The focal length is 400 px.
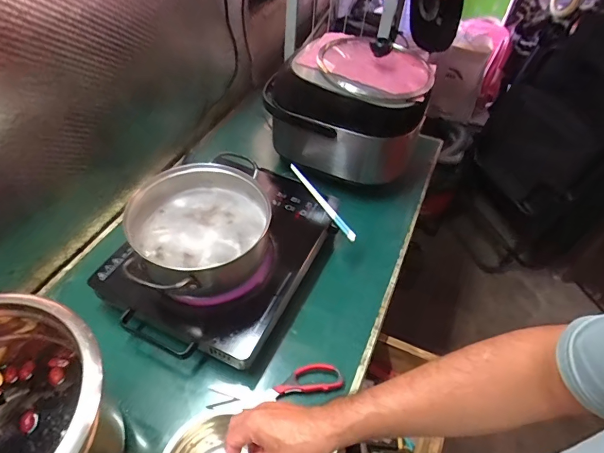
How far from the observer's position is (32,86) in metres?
0.62

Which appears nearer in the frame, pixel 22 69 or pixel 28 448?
pixel 28 448

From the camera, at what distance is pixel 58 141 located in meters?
0.72

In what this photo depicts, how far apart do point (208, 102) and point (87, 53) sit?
0.44 meters

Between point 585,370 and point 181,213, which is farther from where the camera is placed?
point 181,213

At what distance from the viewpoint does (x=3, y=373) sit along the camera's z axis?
541 mm

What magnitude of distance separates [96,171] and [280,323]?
50.2cm

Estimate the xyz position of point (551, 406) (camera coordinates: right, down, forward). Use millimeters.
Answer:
(234, 169, 379)

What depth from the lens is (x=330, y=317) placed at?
76.2 cm

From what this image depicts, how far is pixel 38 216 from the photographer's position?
753 mm

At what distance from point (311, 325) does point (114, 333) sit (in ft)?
1.13

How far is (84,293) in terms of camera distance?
2.456 feet

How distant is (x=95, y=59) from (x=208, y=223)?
36.7cm

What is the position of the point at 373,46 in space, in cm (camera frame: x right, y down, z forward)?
(15.0, -38.1, 85.0)

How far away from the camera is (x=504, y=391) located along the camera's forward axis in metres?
0.39

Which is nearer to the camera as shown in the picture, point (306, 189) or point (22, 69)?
point (22, 69)

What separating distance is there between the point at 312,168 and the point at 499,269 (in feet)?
4.73

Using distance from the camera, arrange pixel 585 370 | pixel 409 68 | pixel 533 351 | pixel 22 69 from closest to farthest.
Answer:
pixel 585 370 → pixel 533 351 → pixel 22 69 → pixel 409 68

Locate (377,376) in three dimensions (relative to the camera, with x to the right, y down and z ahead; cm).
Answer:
(15.3, 30.4, 81.8)

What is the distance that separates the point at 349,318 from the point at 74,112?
634mm

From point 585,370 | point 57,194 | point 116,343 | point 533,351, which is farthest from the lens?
point 57,194

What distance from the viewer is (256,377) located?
2.182ft

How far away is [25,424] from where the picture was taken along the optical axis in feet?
1.64
